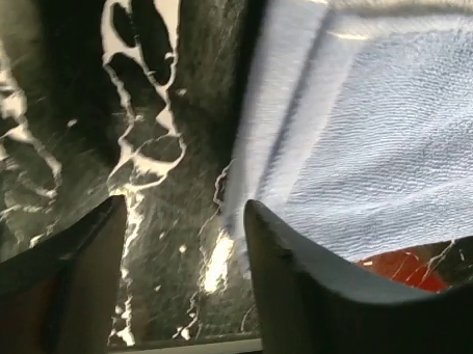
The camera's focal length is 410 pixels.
The blue towel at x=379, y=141, left or right of the fingertips, and how much, in mm?
76 millimeters right
I need the approach-axis distance from the fingertips to the blue towel. In mm, please.
25 millimeters
